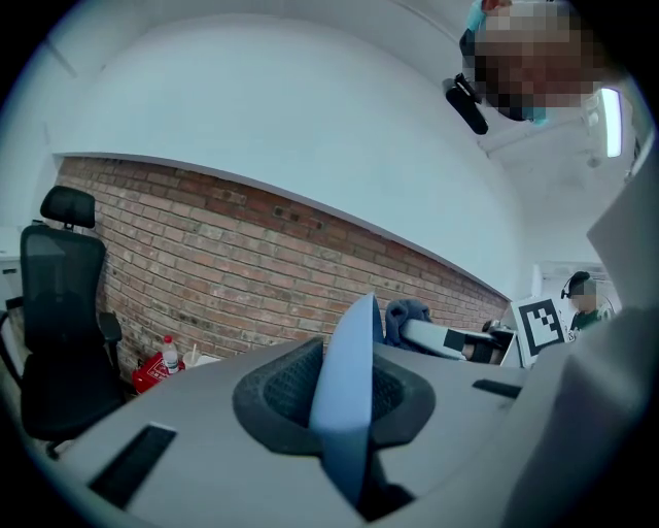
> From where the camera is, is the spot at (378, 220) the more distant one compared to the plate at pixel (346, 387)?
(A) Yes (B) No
A
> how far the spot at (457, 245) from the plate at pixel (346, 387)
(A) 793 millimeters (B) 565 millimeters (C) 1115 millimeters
C
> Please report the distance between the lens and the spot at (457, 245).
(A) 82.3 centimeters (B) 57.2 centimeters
A
